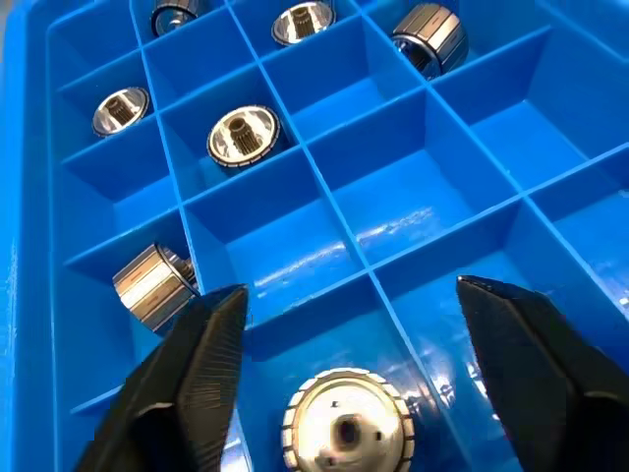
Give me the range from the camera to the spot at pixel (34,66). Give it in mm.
180 mm
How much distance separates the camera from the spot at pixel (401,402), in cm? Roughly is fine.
11 cm
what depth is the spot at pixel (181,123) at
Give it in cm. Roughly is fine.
18 cm
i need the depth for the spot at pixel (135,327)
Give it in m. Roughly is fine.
0.16 m
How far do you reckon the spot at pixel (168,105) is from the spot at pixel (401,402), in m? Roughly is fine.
0.17 m
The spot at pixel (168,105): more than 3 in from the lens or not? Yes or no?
yes
